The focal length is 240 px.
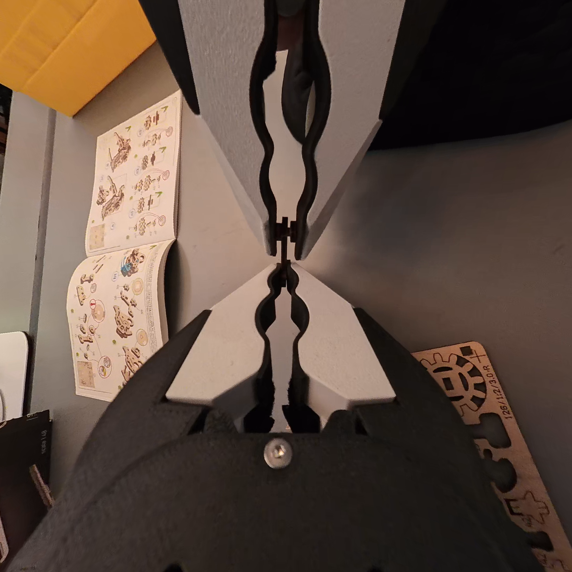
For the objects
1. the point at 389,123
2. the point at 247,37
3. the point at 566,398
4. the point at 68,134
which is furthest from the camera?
the point at 68,134

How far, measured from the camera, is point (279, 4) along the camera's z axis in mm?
93

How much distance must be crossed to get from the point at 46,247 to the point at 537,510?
1.665 ft

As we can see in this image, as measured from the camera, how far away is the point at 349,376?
0.230 feet

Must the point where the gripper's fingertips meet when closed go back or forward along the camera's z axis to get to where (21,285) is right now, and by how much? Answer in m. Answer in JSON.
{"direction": "forward", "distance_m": 0.191}

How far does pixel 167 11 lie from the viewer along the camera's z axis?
68 mm

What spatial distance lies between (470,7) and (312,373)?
0.19 m

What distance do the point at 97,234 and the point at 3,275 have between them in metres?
0.26

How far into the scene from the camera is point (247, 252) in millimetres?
186

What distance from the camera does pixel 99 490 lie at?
4.9cm

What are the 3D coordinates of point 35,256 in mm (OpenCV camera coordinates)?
(-351, -41, 336)

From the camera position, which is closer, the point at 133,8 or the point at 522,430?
the point at 522,430

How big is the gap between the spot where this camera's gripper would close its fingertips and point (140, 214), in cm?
17.9

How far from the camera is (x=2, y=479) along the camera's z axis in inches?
9.06

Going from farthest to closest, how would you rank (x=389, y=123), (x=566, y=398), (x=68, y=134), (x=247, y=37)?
(x=68, y=134) → (x=389, y=123) → (x=566, y=398) → (x=247, y=37)

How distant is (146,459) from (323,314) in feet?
0.22

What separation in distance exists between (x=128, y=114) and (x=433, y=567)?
395 millimetres

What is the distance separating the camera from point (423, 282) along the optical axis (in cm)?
13.3

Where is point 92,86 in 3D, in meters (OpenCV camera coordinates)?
(-0.241, -0.248, 0.299)

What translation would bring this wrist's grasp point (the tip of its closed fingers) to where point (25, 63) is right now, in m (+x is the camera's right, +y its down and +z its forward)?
(-0.282, -0.227, 0.108)

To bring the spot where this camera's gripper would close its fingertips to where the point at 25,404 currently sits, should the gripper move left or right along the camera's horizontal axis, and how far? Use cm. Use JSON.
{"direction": "left", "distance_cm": 32.9}

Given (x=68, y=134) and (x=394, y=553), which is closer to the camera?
(x=394, y=553)

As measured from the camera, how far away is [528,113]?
0.372 feet

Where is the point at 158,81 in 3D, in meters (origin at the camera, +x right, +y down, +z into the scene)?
(-0.136, -0.219, 0.257)

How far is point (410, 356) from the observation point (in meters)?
0.08

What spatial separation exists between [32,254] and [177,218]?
0.934 feet

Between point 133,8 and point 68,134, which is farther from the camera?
point 68,134
